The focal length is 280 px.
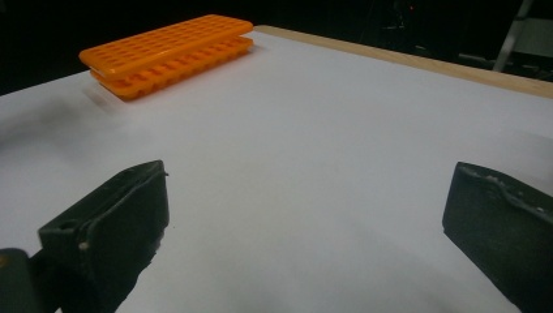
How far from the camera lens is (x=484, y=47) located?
1709 millimetres

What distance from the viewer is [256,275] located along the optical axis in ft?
0.585

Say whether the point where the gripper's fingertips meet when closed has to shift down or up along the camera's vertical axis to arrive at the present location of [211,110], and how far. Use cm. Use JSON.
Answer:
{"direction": "up", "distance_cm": 6.3}

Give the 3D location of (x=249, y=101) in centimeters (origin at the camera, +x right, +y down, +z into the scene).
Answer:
(-3.3, -6.9, 35.7)

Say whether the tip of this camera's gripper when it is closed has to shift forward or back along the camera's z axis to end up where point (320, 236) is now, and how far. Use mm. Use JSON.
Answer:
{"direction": "forward", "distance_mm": 84}

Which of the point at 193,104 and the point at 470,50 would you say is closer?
the point at 193,104

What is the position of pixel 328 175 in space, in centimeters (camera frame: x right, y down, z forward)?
(4.4, 1.6, 24.3)

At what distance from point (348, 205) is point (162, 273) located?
0.457ft

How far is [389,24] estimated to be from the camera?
1.651m

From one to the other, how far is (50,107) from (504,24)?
79.15 inches

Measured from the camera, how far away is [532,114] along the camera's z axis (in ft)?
0.947

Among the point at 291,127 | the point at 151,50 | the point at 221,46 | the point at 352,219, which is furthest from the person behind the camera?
the point at 221,46

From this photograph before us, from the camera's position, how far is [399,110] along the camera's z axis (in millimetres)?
314

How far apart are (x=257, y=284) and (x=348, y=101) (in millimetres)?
241

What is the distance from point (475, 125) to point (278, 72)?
0.845ft

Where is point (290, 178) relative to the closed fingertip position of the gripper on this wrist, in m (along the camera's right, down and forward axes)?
(0.003, 0.012, 0.132)

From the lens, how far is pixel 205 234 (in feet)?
0.676

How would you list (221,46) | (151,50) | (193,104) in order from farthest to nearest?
(221,46), (151,50), (193,104)

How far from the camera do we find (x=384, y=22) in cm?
158.0

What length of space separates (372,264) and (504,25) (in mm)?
1946

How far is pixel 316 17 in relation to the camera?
154.9cm

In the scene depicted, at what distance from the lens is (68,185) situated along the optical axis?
0.259m

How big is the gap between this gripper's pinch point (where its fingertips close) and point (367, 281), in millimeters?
101

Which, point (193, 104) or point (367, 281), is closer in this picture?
point (367, 281)

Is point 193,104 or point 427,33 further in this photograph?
point 427,33

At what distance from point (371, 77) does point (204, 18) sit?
327 mm

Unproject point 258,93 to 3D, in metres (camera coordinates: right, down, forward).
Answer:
(-0.022, -0.083, 0.373)
